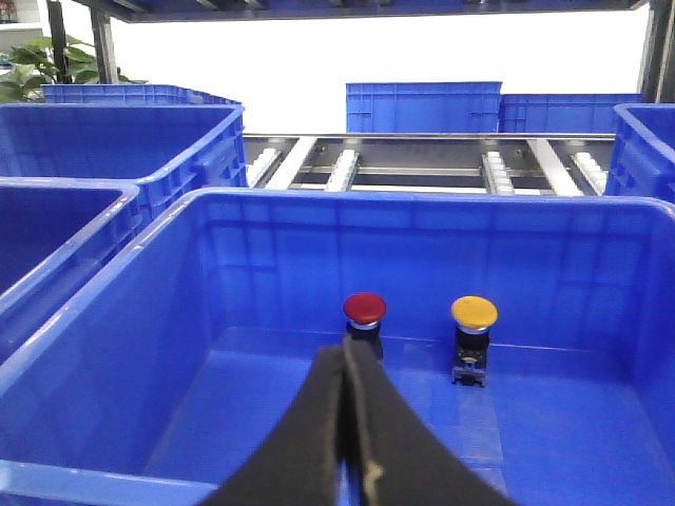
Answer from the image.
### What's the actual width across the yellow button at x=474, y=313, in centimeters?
About 3.6 centimeters.

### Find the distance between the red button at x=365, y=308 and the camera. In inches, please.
About 16.5 inches.

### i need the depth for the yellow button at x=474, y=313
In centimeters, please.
About 40.7 centimeters.

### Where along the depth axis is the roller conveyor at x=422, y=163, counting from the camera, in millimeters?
About 913 millimeters.

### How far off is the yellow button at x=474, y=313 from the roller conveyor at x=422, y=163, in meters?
About 0.544 meters.

